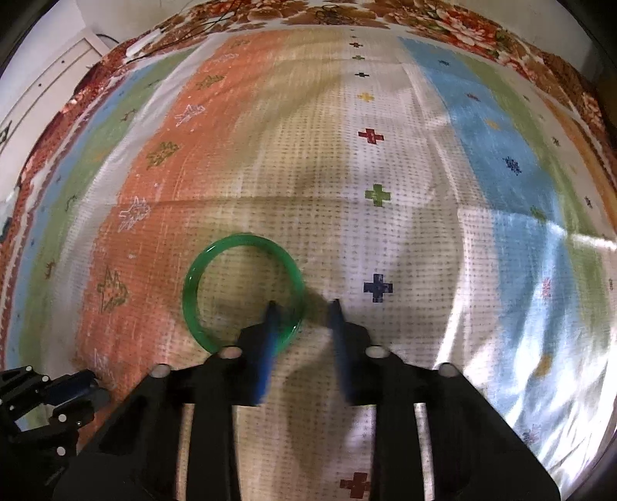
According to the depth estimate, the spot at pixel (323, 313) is 12.1 centimeters from the camera.
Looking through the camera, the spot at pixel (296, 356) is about 11.4 centimeters away.
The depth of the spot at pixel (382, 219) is 13.6 centimeters.
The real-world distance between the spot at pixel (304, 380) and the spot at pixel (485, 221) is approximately 15.3 centimeters.
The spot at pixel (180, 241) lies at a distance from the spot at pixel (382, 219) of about 13.2 centimeters.
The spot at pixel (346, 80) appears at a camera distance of 20.0 centimeters.
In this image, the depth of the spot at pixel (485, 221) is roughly 12.9 centimeters.
